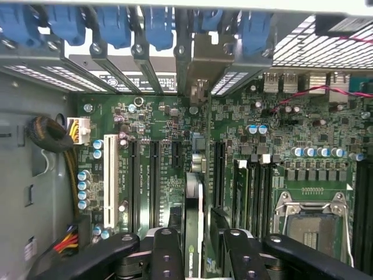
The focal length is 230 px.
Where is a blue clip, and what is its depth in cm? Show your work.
Position in the image: (114, 26)
Edges: (99, 29), (129, 24)
Size in the image = √((129 - 99)² + (29 - 24)²) = 30 px
Actual size ≈ 1.3 cm
Depth = focal length · actual size / size in the image = 230 · 1.3 / 30 = 10.0 cm
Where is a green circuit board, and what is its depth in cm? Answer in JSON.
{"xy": [145, 116], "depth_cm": 21.9}
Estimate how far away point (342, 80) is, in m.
0.193
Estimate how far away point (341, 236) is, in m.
0.229
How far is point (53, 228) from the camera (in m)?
0.192
